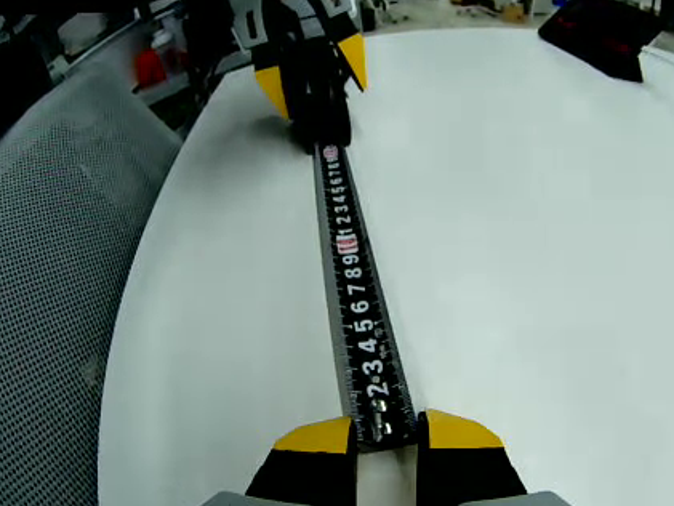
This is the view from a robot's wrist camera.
the tape measure breadth:
2.6 cm
